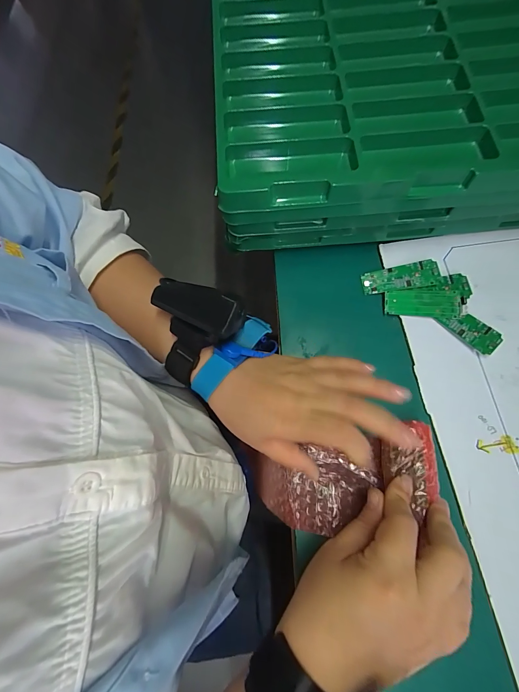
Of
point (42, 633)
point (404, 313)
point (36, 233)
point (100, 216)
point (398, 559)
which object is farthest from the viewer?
point (404, 313)

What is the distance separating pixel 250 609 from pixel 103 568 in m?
0.369

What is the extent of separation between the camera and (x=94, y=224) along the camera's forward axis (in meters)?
0.263

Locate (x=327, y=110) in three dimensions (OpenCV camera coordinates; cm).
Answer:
(6.3, -21.9, 27.9)

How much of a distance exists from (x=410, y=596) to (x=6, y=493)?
0.211 metres

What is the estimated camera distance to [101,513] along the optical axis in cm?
14.2

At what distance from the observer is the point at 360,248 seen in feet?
1.077

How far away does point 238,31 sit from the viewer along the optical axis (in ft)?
1.044

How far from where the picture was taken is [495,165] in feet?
0.817

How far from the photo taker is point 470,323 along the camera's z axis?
0.942ft

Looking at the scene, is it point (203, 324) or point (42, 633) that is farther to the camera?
point (203, 324)

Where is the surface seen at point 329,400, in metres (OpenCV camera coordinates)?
(0.051, 0.040, 0.218)

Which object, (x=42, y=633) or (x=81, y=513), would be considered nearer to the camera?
(x=42, y=633)

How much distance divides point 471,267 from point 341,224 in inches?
5.80

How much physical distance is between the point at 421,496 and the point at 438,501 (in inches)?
0.44

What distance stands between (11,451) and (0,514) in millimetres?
23

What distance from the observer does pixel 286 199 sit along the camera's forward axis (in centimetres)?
25.6

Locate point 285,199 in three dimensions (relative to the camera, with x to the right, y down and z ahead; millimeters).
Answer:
(22, -125, 255)

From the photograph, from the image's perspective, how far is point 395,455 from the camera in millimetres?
244

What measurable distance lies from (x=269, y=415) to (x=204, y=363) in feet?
0.217

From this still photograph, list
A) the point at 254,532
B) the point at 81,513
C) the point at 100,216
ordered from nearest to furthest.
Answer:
the point at 81,513
the point at 100,216
the point at 254,532

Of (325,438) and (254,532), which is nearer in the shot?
(325,438)

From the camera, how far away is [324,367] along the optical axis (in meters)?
0.242
